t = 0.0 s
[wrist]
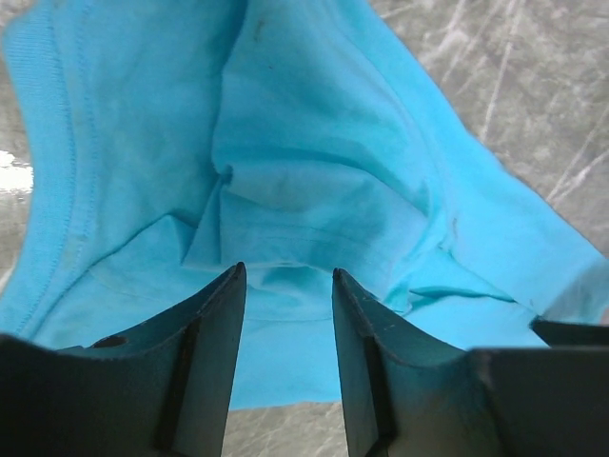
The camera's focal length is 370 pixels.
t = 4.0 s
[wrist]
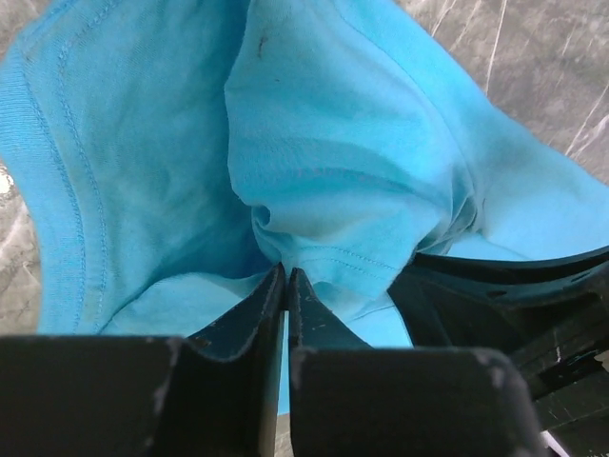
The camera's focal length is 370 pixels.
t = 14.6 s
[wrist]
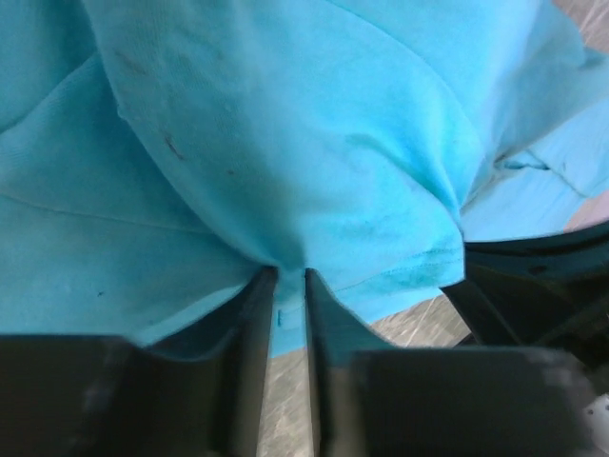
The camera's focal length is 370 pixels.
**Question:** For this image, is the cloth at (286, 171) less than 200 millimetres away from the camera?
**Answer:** Yes

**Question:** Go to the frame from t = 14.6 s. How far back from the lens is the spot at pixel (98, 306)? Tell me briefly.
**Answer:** It's 119 millimetres away.

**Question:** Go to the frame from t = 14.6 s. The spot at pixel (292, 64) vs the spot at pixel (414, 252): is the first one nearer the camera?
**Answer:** Yes

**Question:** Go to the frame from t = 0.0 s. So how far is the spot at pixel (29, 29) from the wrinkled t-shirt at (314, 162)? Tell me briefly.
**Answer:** 122 millimetres

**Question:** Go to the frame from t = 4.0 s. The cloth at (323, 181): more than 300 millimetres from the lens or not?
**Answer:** No

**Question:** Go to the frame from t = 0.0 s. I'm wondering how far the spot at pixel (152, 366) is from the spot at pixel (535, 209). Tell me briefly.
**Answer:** About 338 millimetres.

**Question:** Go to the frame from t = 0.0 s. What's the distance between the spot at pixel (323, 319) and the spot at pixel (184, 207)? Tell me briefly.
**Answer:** About 124 millimetres, straight-line.

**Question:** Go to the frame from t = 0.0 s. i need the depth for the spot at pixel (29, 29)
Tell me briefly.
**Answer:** 121 millimetres or so.

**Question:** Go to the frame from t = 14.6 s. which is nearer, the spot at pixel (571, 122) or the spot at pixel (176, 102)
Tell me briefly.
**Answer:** the spot at pixel (176, 102)

